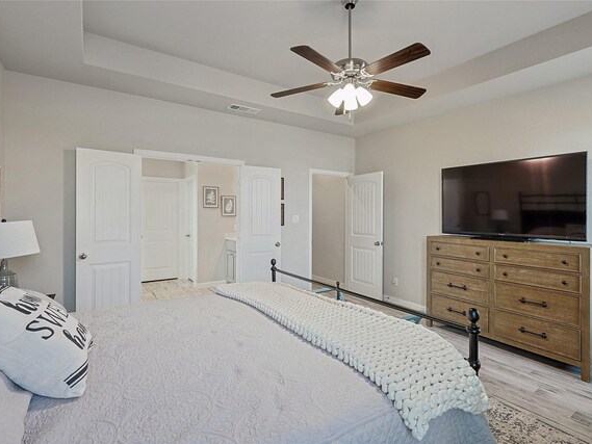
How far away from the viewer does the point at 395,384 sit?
3.75 ft

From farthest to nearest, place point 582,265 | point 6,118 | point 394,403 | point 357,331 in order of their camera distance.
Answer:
point 6,118, point 582,265, point 357,331, point 394,403

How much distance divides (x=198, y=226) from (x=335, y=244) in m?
2.46

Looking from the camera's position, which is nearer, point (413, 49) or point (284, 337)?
point (284, 337)

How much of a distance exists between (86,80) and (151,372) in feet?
10.3

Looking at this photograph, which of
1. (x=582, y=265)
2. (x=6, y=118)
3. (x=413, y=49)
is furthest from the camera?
(x=6, y=118)

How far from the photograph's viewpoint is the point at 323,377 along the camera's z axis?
1.22 metres

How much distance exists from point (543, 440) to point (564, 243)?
1788 mm

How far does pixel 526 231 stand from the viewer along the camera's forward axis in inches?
121

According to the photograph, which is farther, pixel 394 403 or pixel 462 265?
pixel 462 265

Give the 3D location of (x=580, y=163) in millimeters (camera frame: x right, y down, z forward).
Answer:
(2385, -489, 2720)

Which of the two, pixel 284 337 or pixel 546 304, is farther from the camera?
pixel 546 304

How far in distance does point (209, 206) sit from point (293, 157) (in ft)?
6.44

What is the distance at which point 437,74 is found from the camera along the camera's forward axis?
357 cm

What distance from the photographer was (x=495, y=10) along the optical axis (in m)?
2.49

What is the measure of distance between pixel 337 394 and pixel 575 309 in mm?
2525

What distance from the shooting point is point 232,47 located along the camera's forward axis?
3.11 meters

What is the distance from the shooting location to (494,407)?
218 cm

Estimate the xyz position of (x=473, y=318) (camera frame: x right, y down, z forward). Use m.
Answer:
(0.79, 0.43, 1.46)

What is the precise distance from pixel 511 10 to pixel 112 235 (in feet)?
13.1

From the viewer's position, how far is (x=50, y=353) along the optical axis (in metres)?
1.11

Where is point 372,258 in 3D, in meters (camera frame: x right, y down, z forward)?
(1.12, 0.53, 4.78)

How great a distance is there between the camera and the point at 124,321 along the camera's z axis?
189 cm
